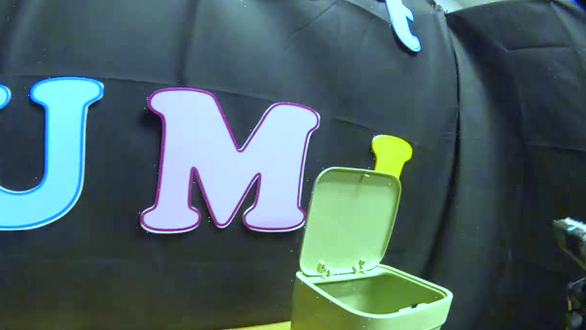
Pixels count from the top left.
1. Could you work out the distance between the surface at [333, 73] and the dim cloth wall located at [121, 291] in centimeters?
About 73.0 centimeters
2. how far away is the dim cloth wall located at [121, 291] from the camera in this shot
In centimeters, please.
About 50.1 centimeters
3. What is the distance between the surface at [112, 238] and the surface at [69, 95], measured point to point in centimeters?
About 31.2 centimeters
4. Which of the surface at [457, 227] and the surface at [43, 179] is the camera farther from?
The surface at [457, 227]
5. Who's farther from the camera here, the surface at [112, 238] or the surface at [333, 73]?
The surface at [333, 73]
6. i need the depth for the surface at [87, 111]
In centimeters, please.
About 44.2 centimeters
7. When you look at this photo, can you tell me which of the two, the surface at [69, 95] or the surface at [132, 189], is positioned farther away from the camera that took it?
The surface at [132, 189]
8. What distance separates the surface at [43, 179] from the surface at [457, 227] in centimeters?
About 120.1 centimeters
